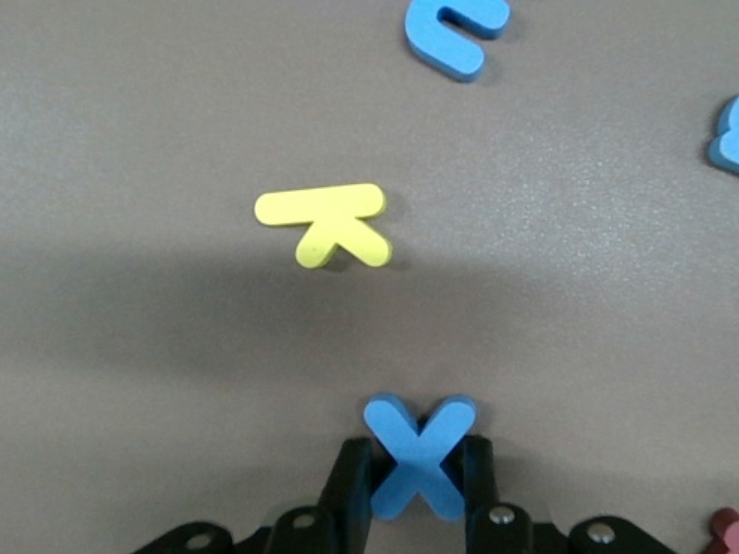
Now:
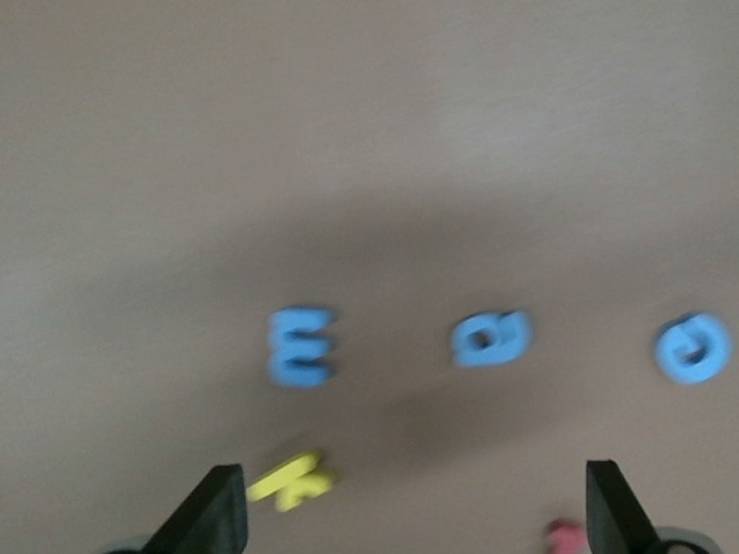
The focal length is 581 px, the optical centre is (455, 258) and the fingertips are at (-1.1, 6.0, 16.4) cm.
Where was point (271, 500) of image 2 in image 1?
[292, 237]
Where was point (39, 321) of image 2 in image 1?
out of view
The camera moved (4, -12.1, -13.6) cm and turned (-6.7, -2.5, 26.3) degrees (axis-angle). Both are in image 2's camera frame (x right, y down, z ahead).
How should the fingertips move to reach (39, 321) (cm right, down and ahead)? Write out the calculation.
In image 1: out of view, so can't triangulate
Depth by eye ~ 27.9 cm
Right of the camera ~ -20.2 cm
Down from the camera ~ 3.1 cm
Offset = (right, down, depth) - fingertips = (-20.2, 3.1, 27.9) - (-1.1, 6.0, 16.4) = (-19.1, -2.9, 11.5) cm
Between the fingers? no
